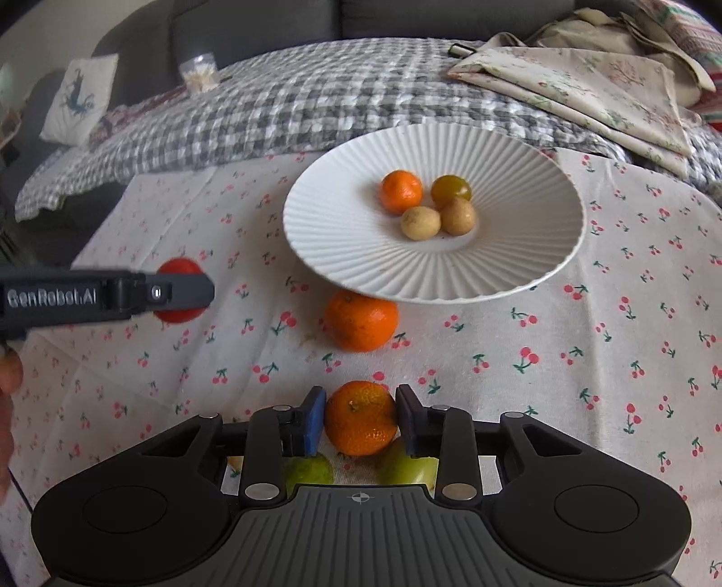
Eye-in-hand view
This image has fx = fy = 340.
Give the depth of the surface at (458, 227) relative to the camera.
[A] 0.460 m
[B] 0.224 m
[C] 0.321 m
B
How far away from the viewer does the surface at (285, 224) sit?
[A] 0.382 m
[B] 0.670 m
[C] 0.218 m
C
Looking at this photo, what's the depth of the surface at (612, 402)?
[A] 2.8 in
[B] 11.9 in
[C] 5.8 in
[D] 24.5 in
C
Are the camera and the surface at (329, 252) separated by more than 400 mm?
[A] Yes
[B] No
B
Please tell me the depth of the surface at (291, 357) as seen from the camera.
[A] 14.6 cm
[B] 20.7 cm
B
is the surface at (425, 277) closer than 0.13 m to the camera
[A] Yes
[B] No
B
